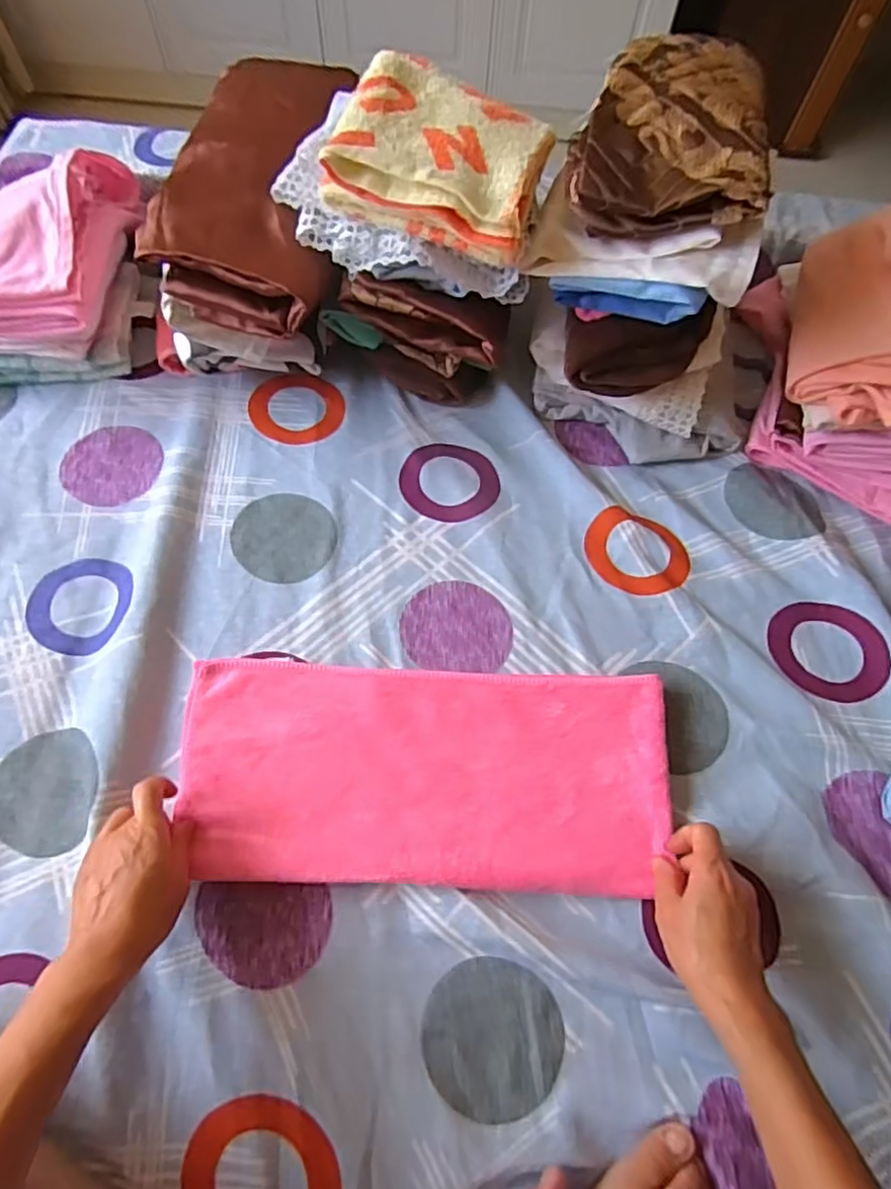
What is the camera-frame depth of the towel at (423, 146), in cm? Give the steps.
Opposite edges: (336, 122), (537, 192)
Physical size across the line of sight ≈ 16.7 cm
Apparent size = √((537 - 336)² + (192 - 122)²) = 213 px
Focal length ≈ 650 px
Distance from the camera = focal length · physical size / apparent size = 650 · 16.7 / 213 = 51.0 cm
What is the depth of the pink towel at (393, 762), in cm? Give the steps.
Opposite edges: (178, 768), (669, 787)
Physical size across the line of sight ≈ 37.3 cm
Apparent size = √((669 - 178)² + (787 - 768)²) = 491 px
Distance from the camera = focal length · physical size / apparent size = 650 · 37.3 / 491 = 49.4 cm
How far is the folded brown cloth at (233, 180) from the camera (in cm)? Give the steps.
Opposite edges: (245, 59), (245, 332)
Physical size across the line of sight ≈ 24.3 cm
Apparent size = 332 - 59 = 273 px
Distance from the camera = focal length · physical size / apparent size = 650 · 24.3 / 273 = 57.9 cm
